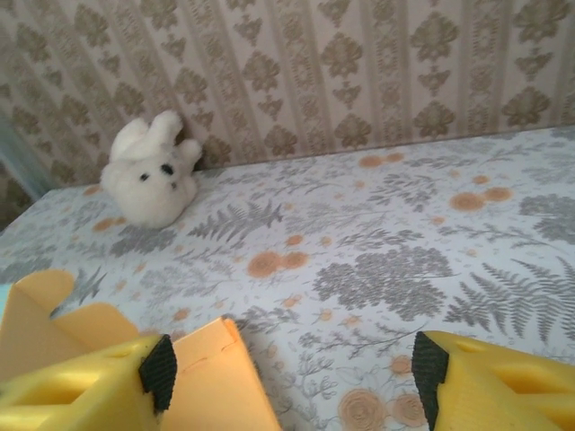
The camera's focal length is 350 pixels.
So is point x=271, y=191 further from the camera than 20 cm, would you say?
yep
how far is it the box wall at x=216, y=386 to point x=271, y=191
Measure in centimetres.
33.5 cm
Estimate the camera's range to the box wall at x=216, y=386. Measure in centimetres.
34.4 cm
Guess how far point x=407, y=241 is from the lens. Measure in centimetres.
43.8 cm
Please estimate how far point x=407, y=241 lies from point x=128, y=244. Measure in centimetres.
43.8 cm
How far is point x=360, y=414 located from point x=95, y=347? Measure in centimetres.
23.6 cm
